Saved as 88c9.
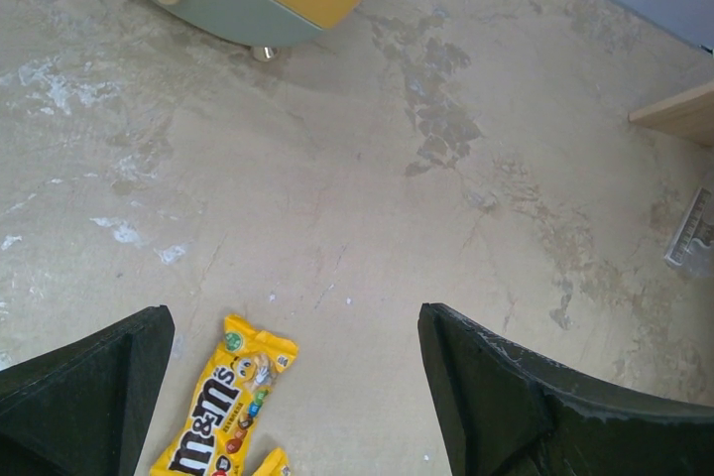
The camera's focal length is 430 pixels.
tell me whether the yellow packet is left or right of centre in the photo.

Left.

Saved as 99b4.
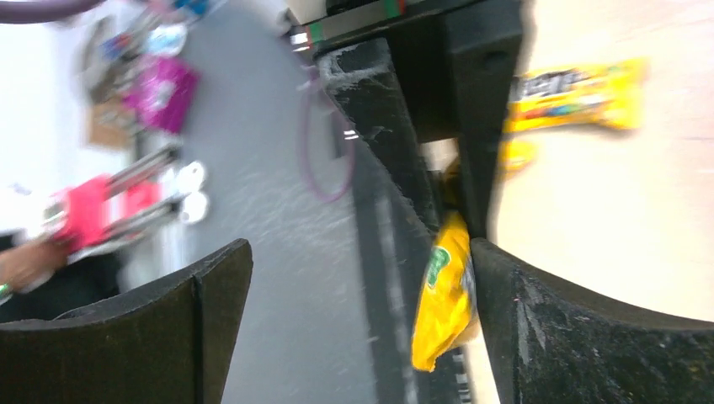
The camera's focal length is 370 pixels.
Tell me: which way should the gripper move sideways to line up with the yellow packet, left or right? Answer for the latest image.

Right.

